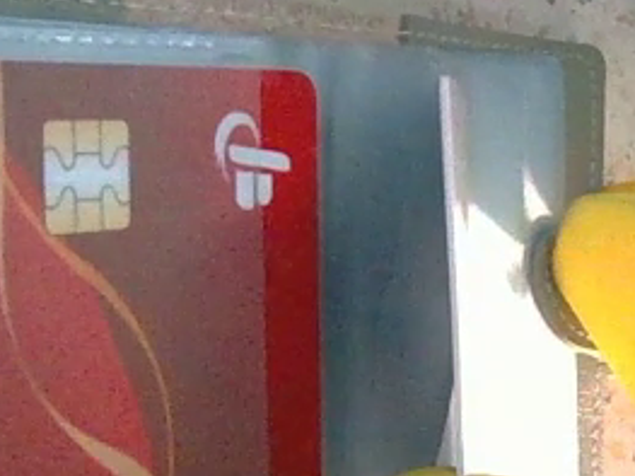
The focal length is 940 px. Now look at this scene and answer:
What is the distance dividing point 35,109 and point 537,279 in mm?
89

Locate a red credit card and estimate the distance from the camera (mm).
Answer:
(37, 358), 124 mm

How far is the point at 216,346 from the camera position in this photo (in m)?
0.136

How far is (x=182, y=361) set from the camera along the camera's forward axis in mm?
134

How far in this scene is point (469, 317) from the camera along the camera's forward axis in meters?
0.158

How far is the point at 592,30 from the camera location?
0.172m

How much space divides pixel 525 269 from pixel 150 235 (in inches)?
2.70

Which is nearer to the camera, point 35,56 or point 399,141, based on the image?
point 35,56

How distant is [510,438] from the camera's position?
16.6 cm

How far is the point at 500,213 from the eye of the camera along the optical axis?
161 mm

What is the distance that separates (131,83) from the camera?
0.127 m

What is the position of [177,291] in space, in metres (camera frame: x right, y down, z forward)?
(-0.019, 0.007, 0.133)

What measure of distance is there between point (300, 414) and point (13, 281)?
0.153ft

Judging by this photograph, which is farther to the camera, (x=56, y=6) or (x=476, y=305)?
(x=476, y=305)

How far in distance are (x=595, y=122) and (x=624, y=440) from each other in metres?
0.064

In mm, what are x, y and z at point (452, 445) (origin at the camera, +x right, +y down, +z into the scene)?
(23, 35, 157)

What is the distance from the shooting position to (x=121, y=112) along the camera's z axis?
127mm
